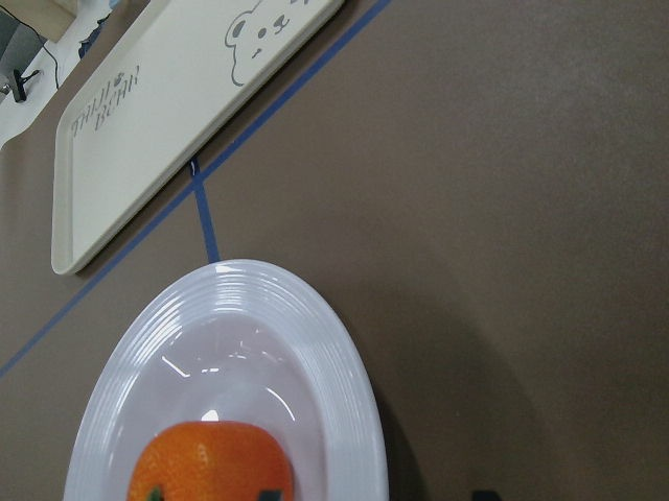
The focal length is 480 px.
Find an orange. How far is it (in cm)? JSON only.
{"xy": [201, 459], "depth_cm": 20.0}
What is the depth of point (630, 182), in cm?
18.8
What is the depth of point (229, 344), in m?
0.269
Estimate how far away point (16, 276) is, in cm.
54.7
